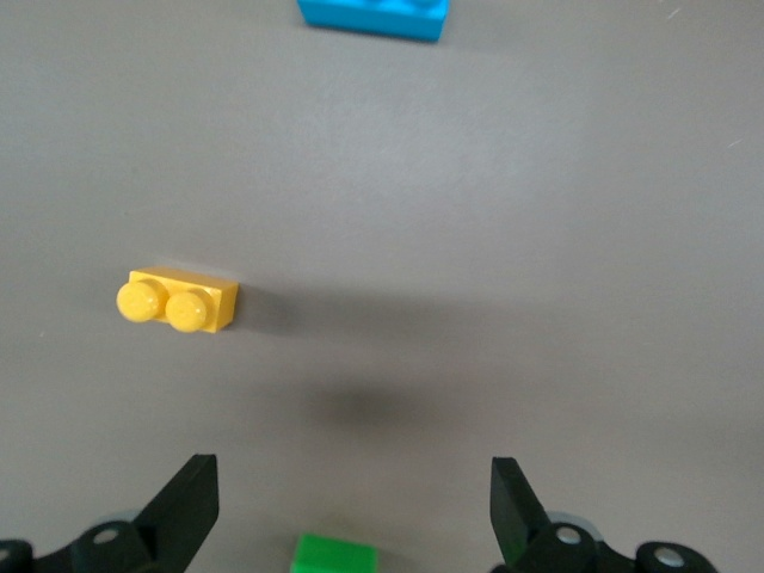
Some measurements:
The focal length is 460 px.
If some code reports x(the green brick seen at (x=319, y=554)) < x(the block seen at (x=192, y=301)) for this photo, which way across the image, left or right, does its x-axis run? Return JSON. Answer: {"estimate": "left"}
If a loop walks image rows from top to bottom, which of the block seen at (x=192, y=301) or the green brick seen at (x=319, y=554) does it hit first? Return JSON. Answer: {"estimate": "the block"}
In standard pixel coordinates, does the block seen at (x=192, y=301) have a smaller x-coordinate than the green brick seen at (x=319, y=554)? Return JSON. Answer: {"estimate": "yes"}
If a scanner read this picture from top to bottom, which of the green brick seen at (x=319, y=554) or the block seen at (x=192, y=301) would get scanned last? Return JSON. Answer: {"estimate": "the green brick"}
